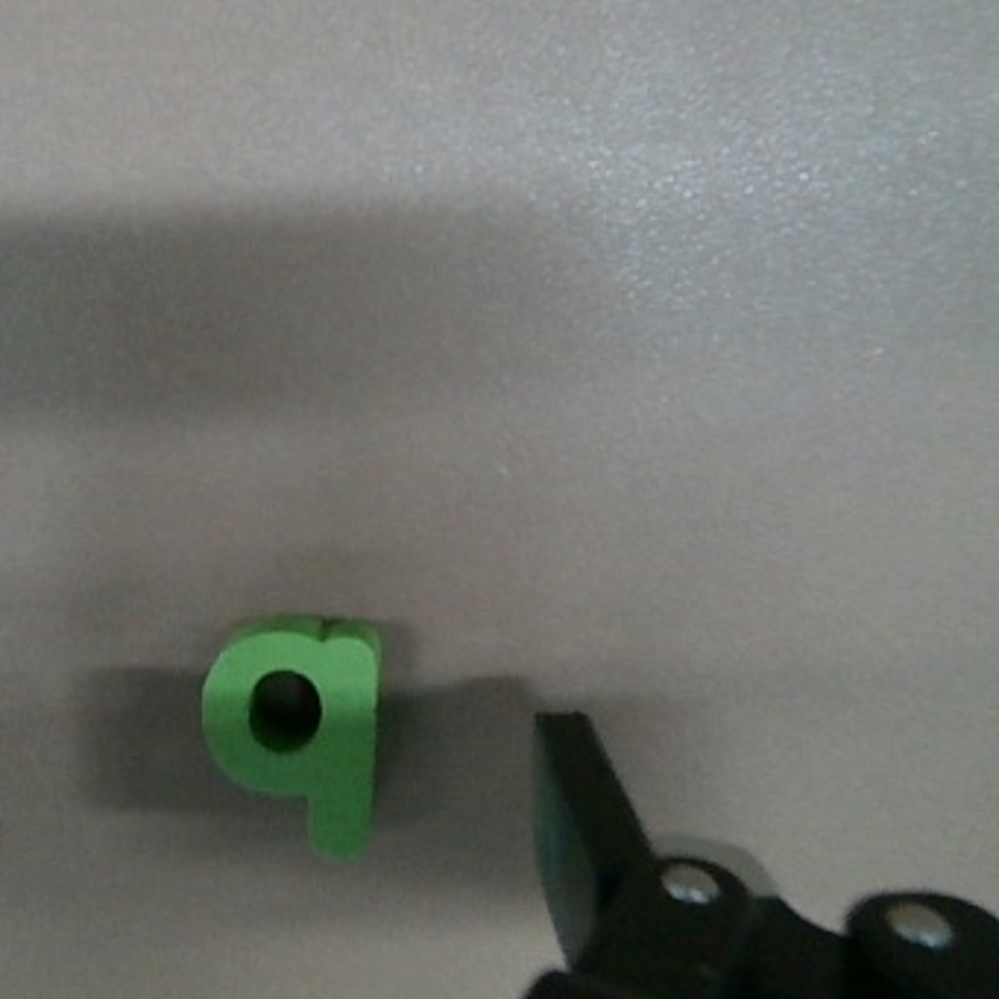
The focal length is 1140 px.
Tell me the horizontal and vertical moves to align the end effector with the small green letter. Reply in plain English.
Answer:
It needs 4 mm to the right and 7 mm up.
